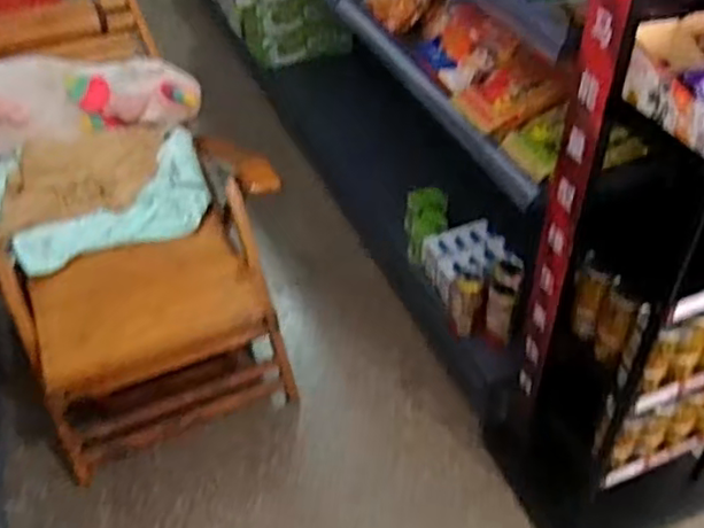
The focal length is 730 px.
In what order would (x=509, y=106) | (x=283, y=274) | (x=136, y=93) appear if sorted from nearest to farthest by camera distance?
(x=509, y=106)
(x=136, y=93)
(x=283, y=274)

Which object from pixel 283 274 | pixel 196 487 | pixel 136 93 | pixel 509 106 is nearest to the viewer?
pixel 509 106

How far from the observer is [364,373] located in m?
1.693

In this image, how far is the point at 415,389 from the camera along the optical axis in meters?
1.671

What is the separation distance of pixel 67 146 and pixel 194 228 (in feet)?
1.174

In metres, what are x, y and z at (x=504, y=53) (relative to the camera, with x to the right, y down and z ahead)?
(0.286, -0.395, 1.375)

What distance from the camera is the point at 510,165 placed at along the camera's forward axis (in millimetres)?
1267

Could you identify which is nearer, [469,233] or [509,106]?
[509,106]

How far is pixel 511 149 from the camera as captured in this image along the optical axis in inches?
49.90

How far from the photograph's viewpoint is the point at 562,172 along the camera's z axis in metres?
1.089

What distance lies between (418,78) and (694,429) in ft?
2.755

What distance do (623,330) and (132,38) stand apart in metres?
1.422

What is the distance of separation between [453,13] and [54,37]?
3.277ft

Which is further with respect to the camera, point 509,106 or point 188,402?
point 188,402

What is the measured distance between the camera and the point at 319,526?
146.4 cm

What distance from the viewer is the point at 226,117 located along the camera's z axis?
232.2cm

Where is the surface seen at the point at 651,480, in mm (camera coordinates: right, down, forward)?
(588, 425, 1438)

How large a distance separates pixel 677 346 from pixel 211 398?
3.245 ft

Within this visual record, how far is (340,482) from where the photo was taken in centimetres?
156.7

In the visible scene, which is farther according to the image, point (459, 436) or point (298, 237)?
point (298, 237)

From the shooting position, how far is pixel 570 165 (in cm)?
106.6

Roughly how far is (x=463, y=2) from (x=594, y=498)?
983 mm

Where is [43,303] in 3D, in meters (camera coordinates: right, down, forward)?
(-0.634, 0.081, 1.511)
